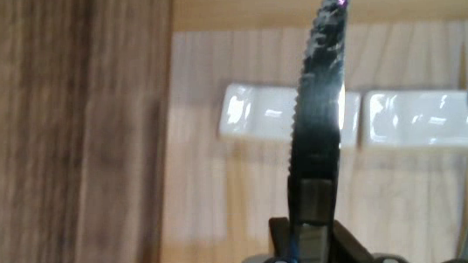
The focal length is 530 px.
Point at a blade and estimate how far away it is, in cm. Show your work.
Pixel: (319, 109)
Edge pixels: (293, 126), (339, 130)
Apparent size = √((339 − 293)² + (130 − 126)²) = 46 px
Actual size ≈ 1.3 cm
Depth = focal length × actual size ÷ apparent size = 530 × 1.3 ÷ 46 = 15.0 cm
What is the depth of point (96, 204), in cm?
32.3
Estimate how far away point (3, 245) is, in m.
0.330
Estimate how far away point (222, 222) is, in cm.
42.0
